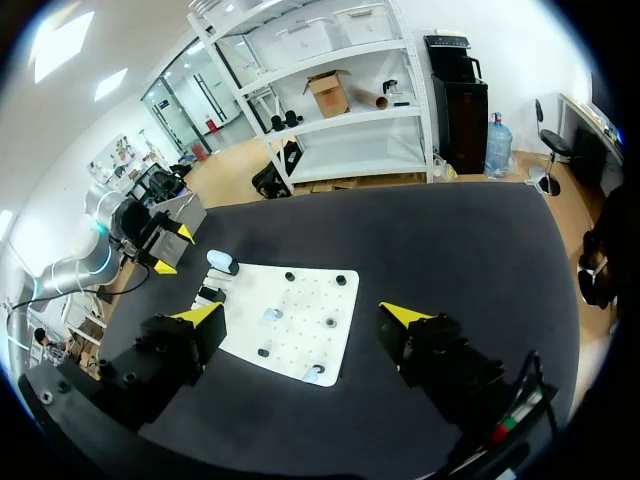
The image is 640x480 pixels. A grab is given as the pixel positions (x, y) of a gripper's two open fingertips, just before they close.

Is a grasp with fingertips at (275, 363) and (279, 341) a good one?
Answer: No

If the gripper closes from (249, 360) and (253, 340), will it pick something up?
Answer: No

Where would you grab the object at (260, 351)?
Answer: [[263, 364], [268, 343]]

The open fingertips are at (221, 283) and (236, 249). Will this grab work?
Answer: Yes

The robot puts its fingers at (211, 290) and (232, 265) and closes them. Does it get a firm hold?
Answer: No

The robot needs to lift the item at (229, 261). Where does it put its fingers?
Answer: [[220, 276], [232, 255]]

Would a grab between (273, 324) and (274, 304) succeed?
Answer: Yes

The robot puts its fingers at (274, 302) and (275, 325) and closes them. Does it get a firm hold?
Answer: Yes

